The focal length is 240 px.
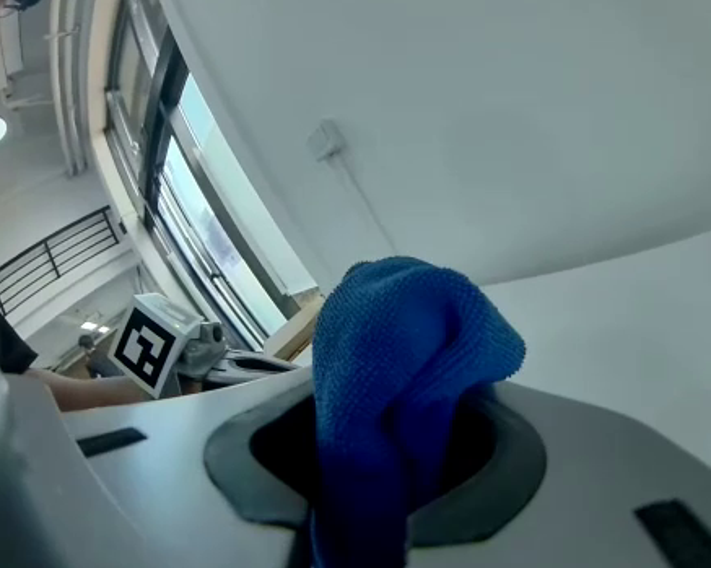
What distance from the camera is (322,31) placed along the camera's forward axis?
41.4 cm

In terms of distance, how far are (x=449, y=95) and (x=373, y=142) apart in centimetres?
21.3

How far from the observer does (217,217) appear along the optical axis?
161.5 centimetres

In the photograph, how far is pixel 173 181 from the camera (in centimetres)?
191.6

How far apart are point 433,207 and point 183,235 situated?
2.640 meters

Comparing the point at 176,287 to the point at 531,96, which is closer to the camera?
the point at 531,96

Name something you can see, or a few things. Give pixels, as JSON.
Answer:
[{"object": "cloth", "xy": [396, 370]}]

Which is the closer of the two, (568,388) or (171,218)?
(568,388)

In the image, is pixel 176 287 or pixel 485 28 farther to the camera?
pixel 176 287

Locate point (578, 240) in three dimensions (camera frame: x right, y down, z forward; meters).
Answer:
(0.474, -0.078, 0.399)

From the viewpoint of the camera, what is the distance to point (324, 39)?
426mm

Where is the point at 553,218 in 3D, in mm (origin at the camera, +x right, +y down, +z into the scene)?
(415, -125, 407)

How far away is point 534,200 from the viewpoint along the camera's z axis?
0.412 m

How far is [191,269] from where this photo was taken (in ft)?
8.904

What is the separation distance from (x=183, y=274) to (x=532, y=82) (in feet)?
12.841

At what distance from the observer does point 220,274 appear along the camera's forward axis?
2253mm

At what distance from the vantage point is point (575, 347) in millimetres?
260

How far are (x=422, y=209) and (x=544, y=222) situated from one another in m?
0.284
